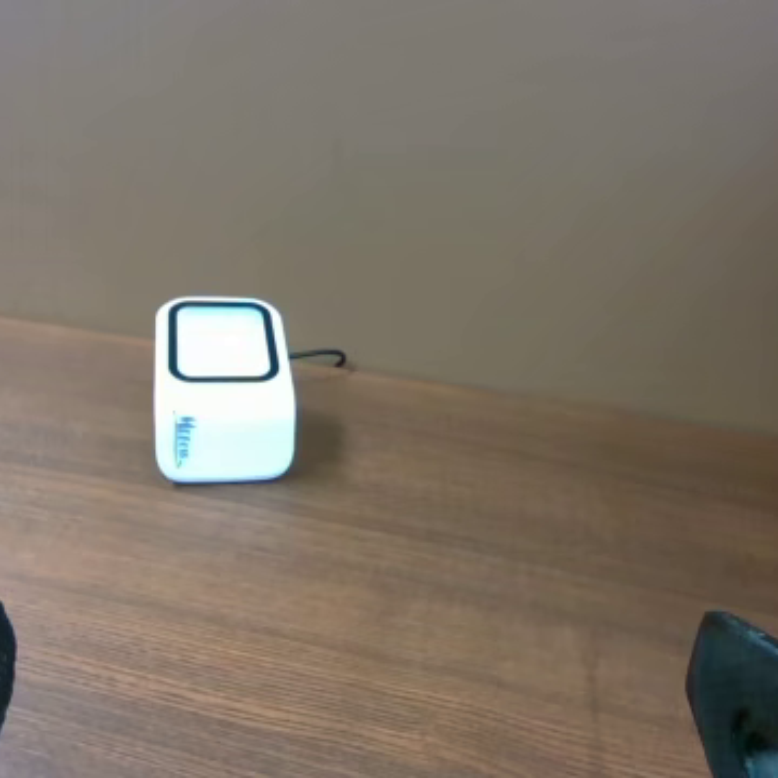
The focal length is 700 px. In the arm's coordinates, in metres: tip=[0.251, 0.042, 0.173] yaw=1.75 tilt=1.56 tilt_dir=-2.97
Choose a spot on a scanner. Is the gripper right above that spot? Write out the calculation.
Scanner: at (225, 390)
Where the gripper would land: below the image
Gap right in the image ≈ -0.069 m
Gap up in the image ≈ 0.333 m
Image right, in the arm's axes = (cos(yaw), sin(yaw)) = (cos(1.75), sin(1.75)) = (-0.178, 0.984)
Image up, in the arm's axes = (-sin(yaw), cos(yaw)) = (-0.984, -0.178)
Move = gap right × image right + gap up × image up = -0.069 × (-0.178, 0.984) + 0.333 × (-0.984, -0.178) = (-0.315, -0.127) m
Goal = tip + move = (0.251, 0.042) + (-0.315, -0.127) = (-0.064, -0.085) m
Length of the move = √((-0.315)² + (-0.127)²) = 0.340 m
Lined up (within 0.02 m)? 0.340 ≥ 0.02, so no
